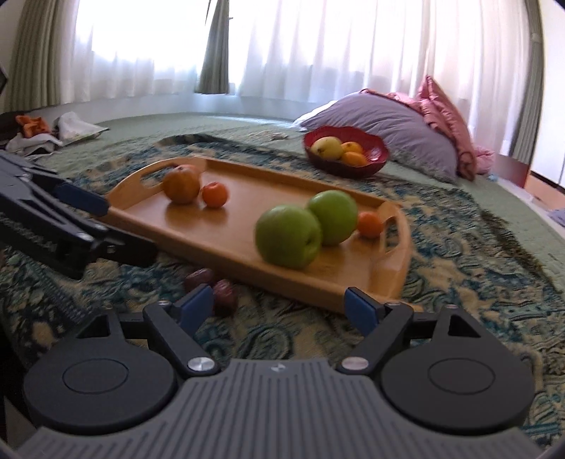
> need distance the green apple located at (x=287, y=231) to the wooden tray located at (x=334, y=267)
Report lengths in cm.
7.3 centimetres
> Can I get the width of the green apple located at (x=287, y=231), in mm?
56 millimetres
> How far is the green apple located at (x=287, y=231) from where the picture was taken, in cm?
20.8 centimetres
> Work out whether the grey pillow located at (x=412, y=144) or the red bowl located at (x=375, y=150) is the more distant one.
The grey pillow
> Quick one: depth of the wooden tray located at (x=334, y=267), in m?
0.250 metres
